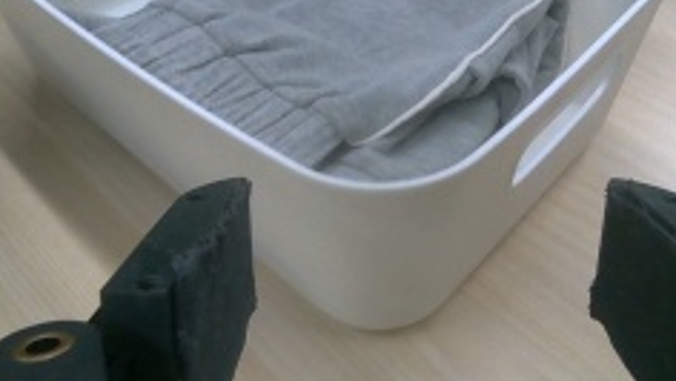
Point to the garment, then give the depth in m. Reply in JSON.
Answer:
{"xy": [336, 35], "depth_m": 0.317}

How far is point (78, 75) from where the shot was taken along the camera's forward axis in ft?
0.829

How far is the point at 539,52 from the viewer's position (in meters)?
0.273

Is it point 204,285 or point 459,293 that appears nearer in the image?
point 204,285

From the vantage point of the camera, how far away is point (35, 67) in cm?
32.6

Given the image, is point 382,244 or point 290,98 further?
point 290,98

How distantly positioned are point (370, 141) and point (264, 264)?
6.6 centimetres

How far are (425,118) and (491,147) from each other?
0.090 metres

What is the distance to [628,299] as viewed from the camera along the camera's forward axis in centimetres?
8.8

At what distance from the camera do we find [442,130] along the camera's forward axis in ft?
0.825

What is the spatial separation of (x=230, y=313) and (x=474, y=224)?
5.09 inches

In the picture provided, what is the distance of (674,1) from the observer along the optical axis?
1.206 feet

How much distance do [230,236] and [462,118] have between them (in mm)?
186

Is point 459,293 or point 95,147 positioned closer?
point 459,293

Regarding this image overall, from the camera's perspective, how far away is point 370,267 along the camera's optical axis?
0.191 metres

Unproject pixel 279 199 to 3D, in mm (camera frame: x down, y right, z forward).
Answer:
(2, -17, 184)

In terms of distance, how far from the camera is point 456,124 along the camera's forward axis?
0.833 feet

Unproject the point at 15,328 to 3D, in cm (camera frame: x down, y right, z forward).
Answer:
(5.2, -12.1, 24.2)

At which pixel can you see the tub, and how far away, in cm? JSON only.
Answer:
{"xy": [365, 233], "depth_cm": 17.4}
